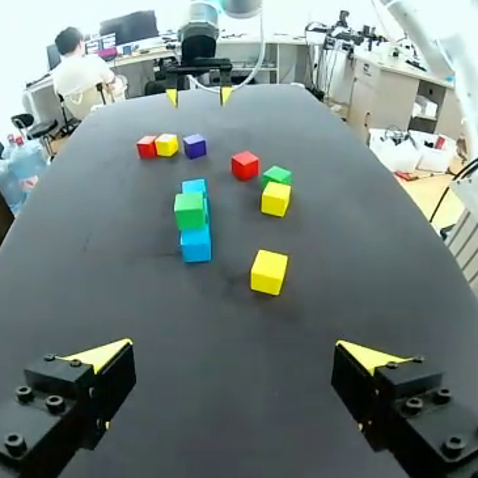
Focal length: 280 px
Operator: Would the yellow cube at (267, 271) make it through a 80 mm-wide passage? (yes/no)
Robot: yes
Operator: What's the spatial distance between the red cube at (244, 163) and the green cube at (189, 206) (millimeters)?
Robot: 150 mm
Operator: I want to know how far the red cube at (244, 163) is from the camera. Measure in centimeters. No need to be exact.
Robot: 40 cm
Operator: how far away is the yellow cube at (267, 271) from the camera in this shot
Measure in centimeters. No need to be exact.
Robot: 26 cm
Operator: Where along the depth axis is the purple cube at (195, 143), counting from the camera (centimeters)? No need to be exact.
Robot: 45 cm
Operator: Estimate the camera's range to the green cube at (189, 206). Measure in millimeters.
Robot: 288 mm
